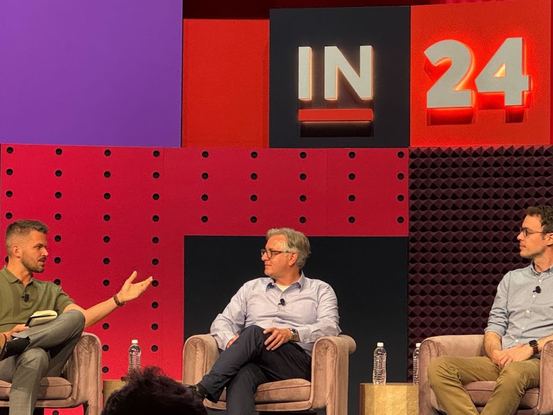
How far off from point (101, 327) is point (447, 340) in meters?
2.87

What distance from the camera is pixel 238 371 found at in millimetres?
5066

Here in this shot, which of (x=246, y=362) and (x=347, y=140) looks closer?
(x=246, y=362)

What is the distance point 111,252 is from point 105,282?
0.18m

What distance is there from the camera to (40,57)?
303 inches

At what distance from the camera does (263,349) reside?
16.8 ft

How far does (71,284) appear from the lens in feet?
24.0

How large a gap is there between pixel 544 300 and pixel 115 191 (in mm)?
3115

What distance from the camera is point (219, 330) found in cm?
547

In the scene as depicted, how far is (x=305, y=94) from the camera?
7672mm

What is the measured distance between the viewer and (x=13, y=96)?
25.2 ft

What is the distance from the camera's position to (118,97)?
7.80 m

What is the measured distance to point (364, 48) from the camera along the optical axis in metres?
7.65

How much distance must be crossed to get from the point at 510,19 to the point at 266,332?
3228mm

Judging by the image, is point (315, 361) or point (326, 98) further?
point (326, 98)

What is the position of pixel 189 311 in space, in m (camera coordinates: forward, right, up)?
(7.37, -0.53, -0.63)

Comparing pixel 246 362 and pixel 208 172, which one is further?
pixel 208 172

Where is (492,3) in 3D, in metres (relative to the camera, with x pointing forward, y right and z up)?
(7.54, 1.33, 1.25)

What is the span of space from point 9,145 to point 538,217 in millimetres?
3420

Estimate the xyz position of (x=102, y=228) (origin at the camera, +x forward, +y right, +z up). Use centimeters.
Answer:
(735, -105, -13)

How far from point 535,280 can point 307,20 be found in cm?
312
